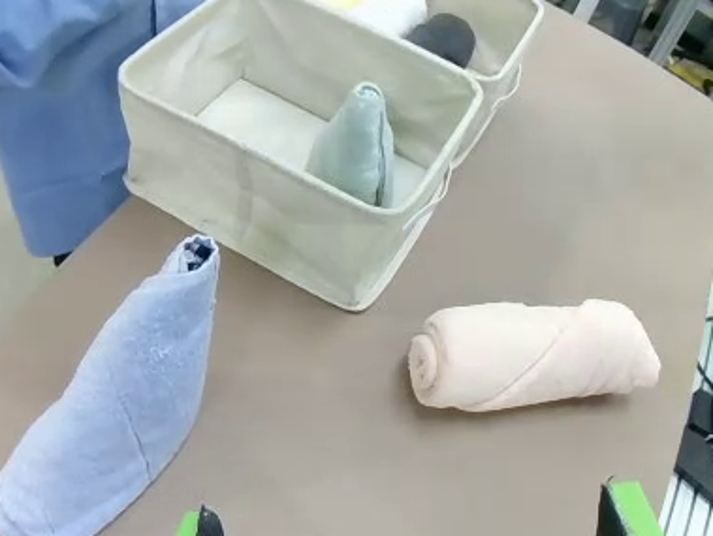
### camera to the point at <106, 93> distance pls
around 685 mm

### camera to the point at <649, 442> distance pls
around 613 mm

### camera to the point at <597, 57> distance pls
around 996 mm

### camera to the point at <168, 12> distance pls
around 696 mm

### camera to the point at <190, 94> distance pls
around 682 mm

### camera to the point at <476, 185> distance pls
around 757 mm

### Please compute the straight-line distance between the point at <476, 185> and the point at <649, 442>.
around 336 mm

